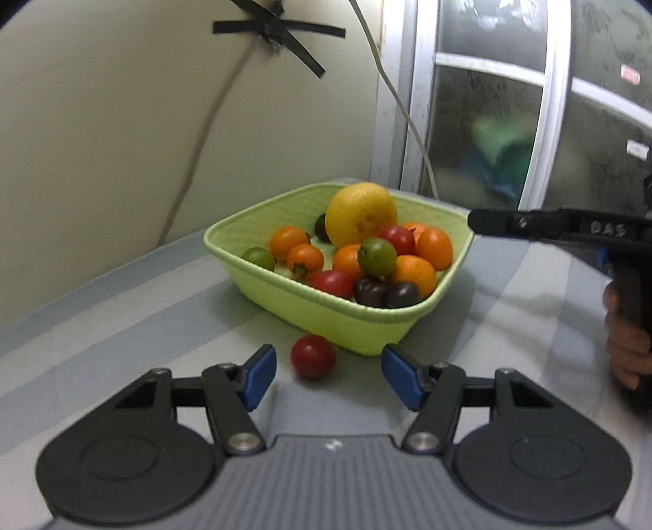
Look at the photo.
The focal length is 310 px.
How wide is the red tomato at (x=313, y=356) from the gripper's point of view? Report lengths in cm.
2.6
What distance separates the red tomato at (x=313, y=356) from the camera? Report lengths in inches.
6.7
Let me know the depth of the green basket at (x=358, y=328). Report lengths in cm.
16.3
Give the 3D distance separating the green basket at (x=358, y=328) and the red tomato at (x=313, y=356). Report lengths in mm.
31
